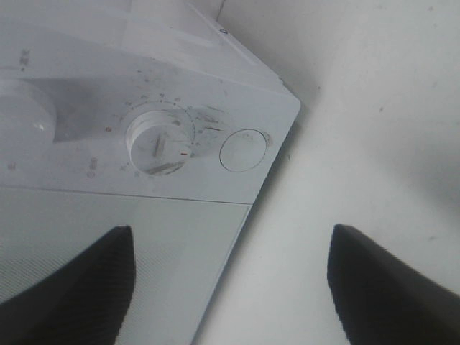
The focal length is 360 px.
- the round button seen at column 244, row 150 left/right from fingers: 1.3 cm to the right
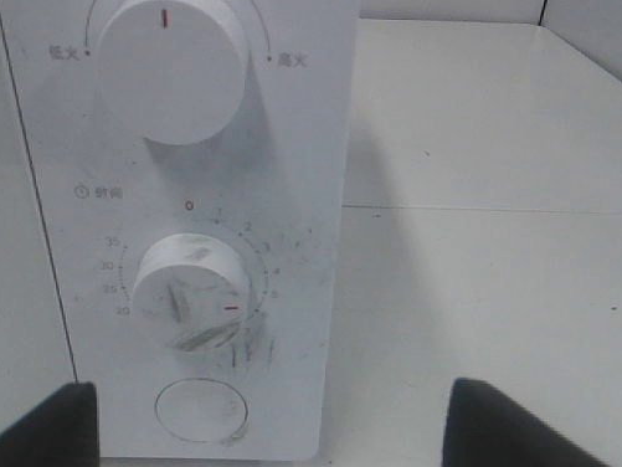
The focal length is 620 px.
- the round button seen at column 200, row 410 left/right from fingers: 2.6 cm to the left
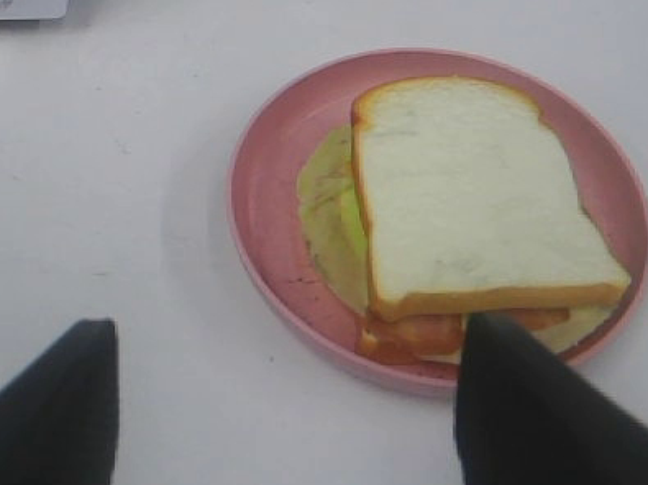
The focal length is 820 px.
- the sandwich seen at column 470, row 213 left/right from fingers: 8.7 cm to the right
